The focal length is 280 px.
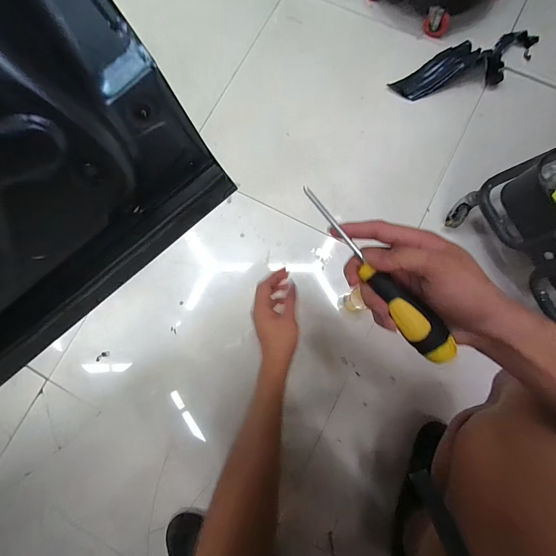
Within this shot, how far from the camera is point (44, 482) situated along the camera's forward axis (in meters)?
0.625

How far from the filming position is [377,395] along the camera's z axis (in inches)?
24.63

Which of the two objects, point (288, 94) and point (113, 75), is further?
point (288, 94)

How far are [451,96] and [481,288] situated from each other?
29.76 inches

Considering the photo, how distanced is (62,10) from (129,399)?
67.5 centimetres

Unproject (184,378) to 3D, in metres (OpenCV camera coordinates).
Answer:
(-0.216, 0.234, 0.659)

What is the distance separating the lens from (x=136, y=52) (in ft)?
0.725

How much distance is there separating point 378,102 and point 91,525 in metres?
1.181

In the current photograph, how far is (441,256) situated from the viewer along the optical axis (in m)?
0.223

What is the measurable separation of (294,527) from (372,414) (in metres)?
0.284

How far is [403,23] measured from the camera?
780 mm

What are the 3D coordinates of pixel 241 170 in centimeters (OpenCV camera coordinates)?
(-9.2, -27.3, 72.4)

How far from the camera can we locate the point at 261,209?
0.696 metres

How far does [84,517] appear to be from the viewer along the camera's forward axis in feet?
1.991

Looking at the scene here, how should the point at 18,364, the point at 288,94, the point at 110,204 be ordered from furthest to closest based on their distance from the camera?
the point at 288,94, the point at 18,364, the point at 110,204

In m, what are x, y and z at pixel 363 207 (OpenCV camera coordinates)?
(0.211, -0.174, 0.698)

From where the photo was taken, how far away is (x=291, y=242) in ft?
2.215

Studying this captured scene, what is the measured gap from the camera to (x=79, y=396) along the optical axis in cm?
65.4

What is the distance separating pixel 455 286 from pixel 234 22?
43.40 inches

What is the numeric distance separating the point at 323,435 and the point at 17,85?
2.279 ft

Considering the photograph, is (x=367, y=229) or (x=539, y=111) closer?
(x=367, y=229)

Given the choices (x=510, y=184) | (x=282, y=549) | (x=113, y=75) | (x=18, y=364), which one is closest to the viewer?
(x=113, y=75)

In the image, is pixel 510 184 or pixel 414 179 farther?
pixel 414 179
